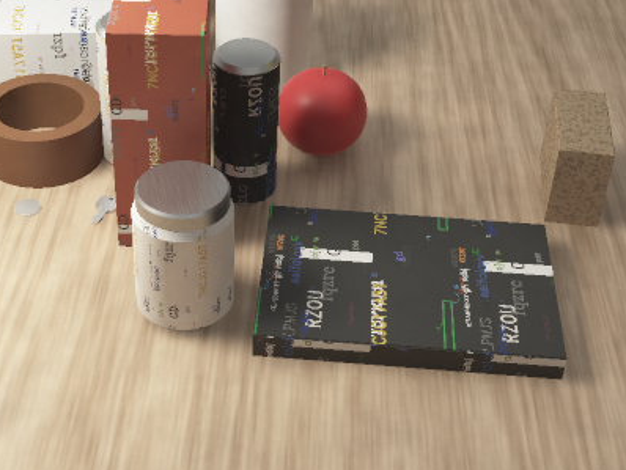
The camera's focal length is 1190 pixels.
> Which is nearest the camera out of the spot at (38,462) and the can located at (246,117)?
the spot at (38,462)
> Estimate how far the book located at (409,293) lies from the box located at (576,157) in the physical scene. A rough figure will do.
about 18cm
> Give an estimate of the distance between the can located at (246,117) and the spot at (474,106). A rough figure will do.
about 28cm
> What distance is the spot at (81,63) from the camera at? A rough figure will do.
about 109cm
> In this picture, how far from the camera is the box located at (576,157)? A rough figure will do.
about 95cm
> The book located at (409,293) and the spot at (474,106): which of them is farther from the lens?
the spot at (474,106)
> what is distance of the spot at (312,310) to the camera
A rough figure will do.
about 87cm
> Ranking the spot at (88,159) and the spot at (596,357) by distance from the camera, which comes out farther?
the spot at (88,159)
